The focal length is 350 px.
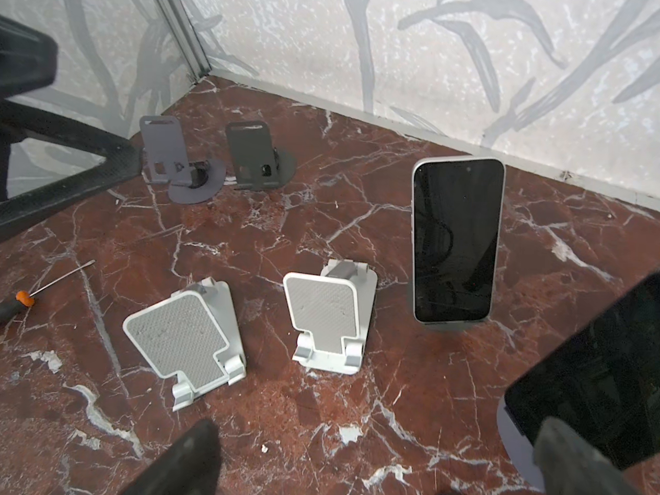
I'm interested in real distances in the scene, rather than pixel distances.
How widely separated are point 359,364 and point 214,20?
0.626 meters

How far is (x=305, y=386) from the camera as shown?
1.166 feet

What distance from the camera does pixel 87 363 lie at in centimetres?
42.0

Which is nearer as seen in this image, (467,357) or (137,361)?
(467,357)

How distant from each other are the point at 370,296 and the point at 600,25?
358mm

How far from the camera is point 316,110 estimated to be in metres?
0.592

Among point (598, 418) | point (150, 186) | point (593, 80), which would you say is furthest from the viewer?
point (150, 186)

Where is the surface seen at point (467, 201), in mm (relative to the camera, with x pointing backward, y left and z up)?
(-265, -110, 34)

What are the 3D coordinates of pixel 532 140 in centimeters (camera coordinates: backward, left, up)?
(-45.1, -28.1, 13.9)

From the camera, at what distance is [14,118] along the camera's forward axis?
0.182 m

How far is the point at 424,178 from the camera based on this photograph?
262 mm

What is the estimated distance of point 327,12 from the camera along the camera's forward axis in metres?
0.507

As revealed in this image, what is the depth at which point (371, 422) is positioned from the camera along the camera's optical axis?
0.326m

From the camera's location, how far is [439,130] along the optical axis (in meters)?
0.531

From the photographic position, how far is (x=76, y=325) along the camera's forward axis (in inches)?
17.67

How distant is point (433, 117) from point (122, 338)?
1.599 ft

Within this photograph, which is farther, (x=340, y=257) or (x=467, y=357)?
(x=340, y=257)

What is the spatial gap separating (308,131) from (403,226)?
234 millimetres

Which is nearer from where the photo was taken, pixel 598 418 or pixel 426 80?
pixel 598 418

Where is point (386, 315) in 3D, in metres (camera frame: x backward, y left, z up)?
(-0.376, -0.063, -0.067)

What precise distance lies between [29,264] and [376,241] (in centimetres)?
45.3

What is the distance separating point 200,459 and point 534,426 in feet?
0.807

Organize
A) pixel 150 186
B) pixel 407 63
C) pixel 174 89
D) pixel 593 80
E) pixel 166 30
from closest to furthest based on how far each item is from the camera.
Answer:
pixel 593 80 → pixel 407 63 → pixel 150 186 → pixel 166 30 → pixel 174 89
